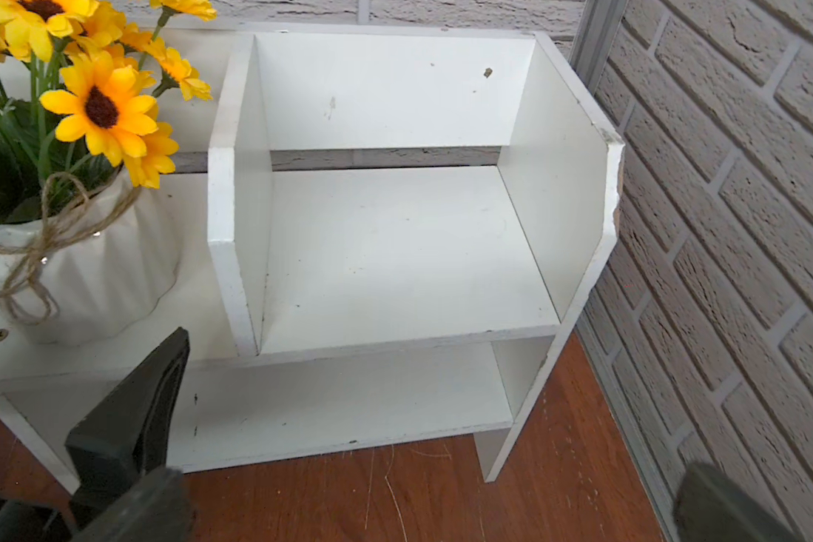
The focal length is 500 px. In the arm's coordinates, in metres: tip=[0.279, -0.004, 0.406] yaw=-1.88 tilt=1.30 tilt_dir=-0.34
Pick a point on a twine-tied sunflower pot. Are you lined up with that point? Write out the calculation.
Twine-tied sunflower pot: pixel (98, 269)
Where the gripper would land if lowered straight down: below the picture
Offset right in the picture ~ -0.158 m
Offset up in the picture ~ 0.125 m
Picture right, in the arm's axes = (cos(yaw), sin(yaw)) = (cos(-1.88), sin(-1.88)) = (-0.304, -0.953)
Picture up, in the arm's axes = (-sin(yaw), cos(yaw)) = (0.953, -0.304)
Move = offset right * picture right + offset up * picture up = -0.158 * (-0.304, -0.953) + 0.125 * (0.953, -0.304) = (0.167, 0.113) m
Goal = tip + move = (0.279, -0.004) + (0.167, 0.113) = (0.446, 0.109) m
Distance to move = sqrt(0.167**2 + 0.113**2) = 0.202 m
Lined up (within 0.02 m)? 0.202 >= 0.02, so no
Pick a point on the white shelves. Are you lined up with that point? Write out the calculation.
White shelves: pixel (405, 252)
Where the gripper would land if lowered straight down: below the picture
Offset right in the picture ~ -0.009 m
Offset up in the picture ~ 0.200 m
Picture right, in the arm's axes = (cos(yaw), sin(yaw)) = (cos(-1.88), sin(-1.88)) = (-0.304, -0.953)
Picture up, in the arm's axes = (-sin(yaw), cos(yaw)) = (0.953, -0.304)
Move = offset right * picture right + offset up * picture up = -0.009 * (-0.304, -0.953) + 0.200 * (0.953, -0.304) = (0.193, -0.052) m
Goal = tip + move = (0.279, -0.004) + (0.193, -0.052) = (0.472, -0.056) m
Distance to move = sqrt(0.193**2 + (-0.052)**2) = 0.200 m
Lined up (within 0.02 m)? 0.200 >= 0.02, so no
